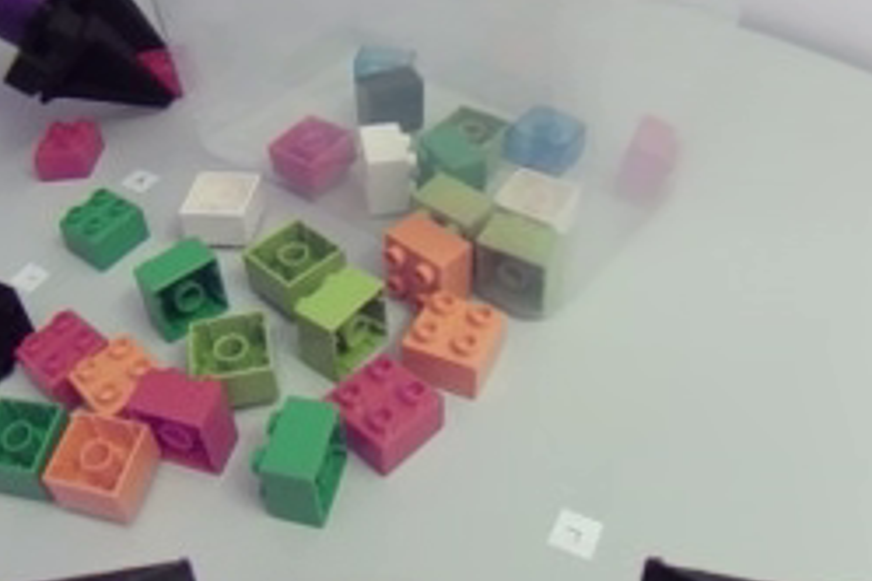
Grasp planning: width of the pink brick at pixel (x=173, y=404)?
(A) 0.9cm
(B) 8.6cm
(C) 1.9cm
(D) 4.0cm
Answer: D
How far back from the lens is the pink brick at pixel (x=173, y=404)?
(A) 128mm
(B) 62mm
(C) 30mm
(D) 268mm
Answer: D
